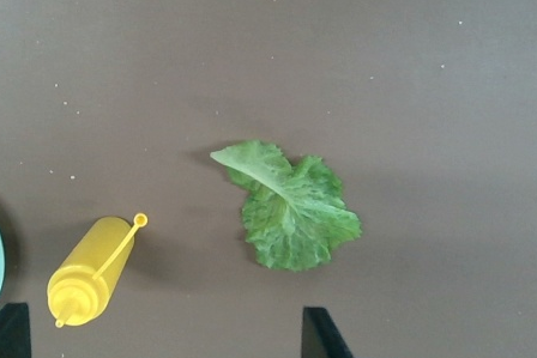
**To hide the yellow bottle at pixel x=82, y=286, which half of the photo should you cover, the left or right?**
Left

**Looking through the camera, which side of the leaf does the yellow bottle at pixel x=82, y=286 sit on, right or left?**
Left

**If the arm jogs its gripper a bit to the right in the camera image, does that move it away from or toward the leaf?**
Toward

